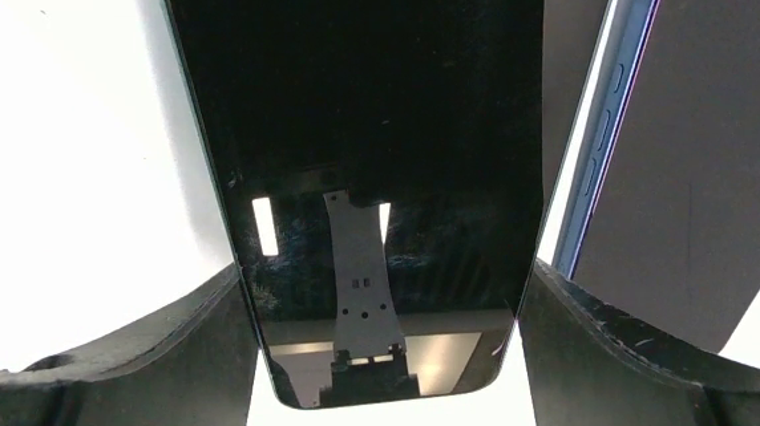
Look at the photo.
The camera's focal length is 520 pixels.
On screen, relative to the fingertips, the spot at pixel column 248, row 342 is lower.
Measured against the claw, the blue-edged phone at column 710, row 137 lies right.
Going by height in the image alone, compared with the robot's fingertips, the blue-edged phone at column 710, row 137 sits higher.
